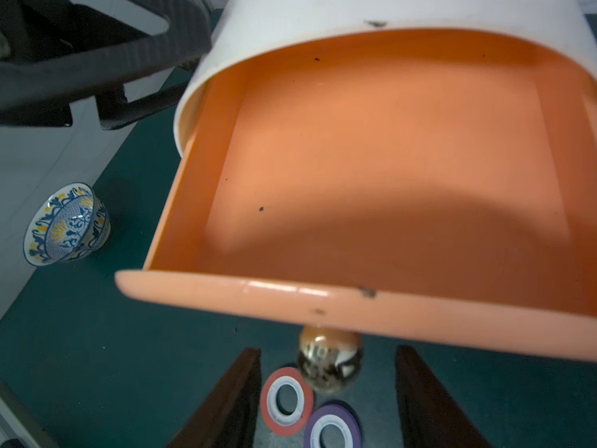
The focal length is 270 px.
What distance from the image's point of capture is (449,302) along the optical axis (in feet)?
0.21

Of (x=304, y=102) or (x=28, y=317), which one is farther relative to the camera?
(x=28, y=317)

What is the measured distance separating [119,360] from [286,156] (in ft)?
1.20

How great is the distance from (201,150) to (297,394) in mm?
249

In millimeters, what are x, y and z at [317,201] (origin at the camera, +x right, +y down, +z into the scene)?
(10, -11, 134)

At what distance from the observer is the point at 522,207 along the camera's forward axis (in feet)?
0.35

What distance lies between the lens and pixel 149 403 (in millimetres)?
328

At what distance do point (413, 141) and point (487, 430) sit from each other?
250 millimetres

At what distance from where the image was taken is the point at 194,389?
0.32 m

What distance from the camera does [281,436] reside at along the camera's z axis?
273 mm

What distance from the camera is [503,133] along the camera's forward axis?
0.11 m

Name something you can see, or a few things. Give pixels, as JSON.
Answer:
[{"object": "brass knob", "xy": [329, 364]}]

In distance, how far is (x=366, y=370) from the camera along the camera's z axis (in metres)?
0.27

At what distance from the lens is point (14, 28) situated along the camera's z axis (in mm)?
100

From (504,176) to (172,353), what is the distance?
0.37 m

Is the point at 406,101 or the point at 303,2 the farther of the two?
the point at 406,101

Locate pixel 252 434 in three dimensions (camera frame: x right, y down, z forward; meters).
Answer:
(-0.015, 0.064, 0.091)

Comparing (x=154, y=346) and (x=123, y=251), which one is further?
(x=123, y=251)
